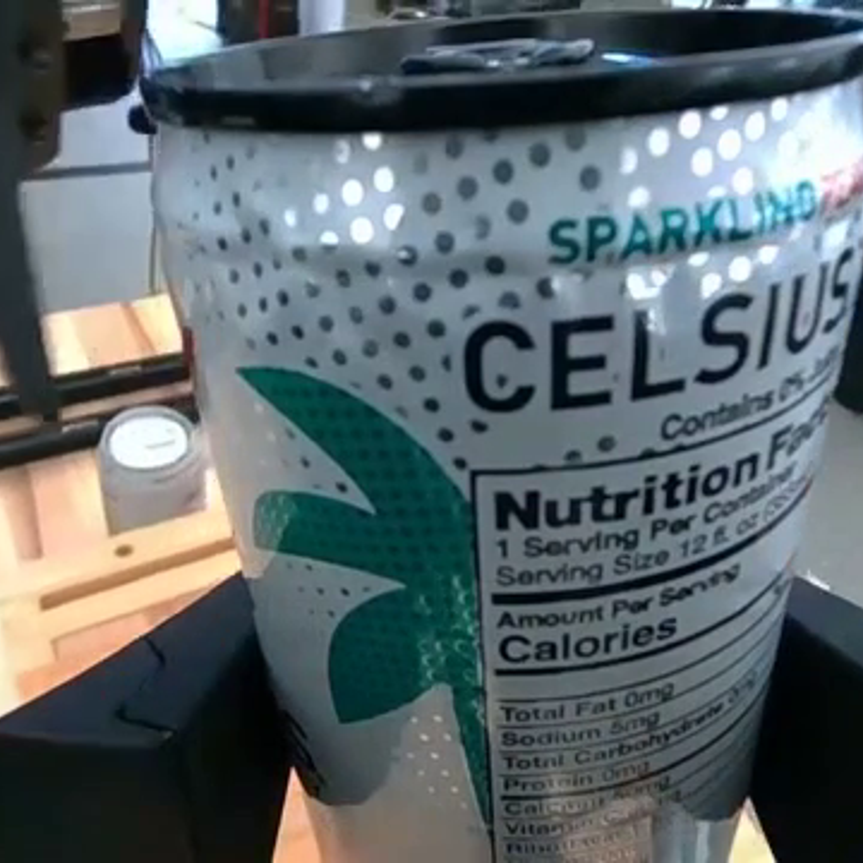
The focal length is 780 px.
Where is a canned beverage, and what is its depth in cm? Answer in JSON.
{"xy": [518, 216], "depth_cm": 4.3}
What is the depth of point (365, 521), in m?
0.055
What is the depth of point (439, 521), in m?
0.053
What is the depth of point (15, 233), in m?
0.146
